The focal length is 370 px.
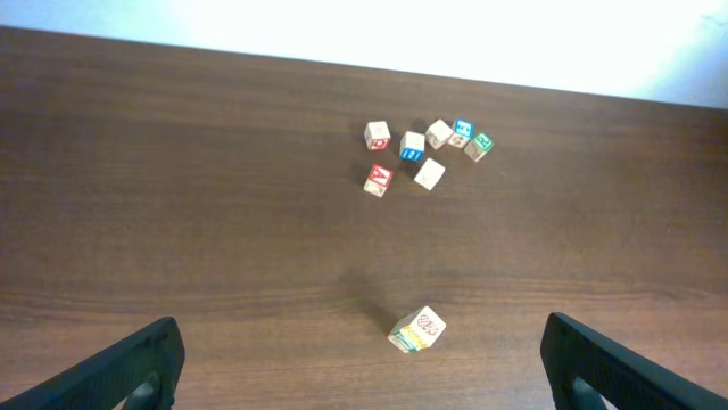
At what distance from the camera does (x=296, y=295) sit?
0.464m

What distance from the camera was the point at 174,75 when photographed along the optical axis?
0.561 meters

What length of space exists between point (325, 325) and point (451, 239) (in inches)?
8.65

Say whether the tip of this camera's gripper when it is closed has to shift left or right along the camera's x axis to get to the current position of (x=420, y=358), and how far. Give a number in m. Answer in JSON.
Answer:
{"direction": "right", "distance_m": 0.071}

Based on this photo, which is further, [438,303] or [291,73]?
[291,73]

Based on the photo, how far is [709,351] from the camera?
563 millimetres

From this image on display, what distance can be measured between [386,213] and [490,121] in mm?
285

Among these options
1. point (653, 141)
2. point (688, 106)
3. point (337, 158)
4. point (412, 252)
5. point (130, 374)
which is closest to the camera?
point (130, 374)

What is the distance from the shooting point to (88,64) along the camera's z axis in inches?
21.12

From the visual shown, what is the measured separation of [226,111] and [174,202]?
0.162 metres

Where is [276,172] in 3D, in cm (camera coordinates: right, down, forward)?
(-12.6, -4.8, 53.0)

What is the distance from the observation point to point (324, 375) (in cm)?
43.3

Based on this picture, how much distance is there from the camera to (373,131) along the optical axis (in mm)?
560

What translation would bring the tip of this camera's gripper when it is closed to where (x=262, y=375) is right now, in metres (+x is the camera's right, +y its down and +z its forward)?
(-0.116, 0.159, 0.323)

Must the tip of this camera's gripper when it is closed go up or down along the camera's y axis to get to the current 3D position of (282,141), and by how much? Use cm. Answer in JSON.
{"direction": "up", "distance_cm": 12.9}

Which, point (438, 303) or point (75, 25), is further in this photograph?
point (75, 25)

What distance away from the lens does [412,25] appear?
584mm

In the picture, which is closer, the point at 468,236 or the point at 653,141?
the point at 468,236

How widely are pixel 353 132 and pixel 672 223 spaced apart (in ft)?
1.967

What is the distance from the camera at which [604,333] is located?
536 millimetres

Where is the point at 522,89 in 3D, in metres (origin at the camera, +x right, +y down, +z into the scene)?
(0.310, -0.228, 0.722)

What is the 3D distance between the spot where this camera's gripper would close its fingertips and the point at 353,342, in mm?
385

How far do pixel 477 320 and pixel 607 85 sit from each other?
0.585m

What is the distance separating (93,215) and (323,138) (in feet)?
1.043

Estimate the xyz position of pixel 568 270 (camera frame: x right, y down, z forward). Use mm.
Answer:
(315, 100, 569)

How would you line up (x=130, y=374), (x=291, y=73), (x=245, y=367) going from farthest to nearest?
(x=291, y=73) > (x=245, y=367) > (x=130, y=374)

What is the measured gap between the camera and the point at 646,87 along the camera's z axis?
0.762m
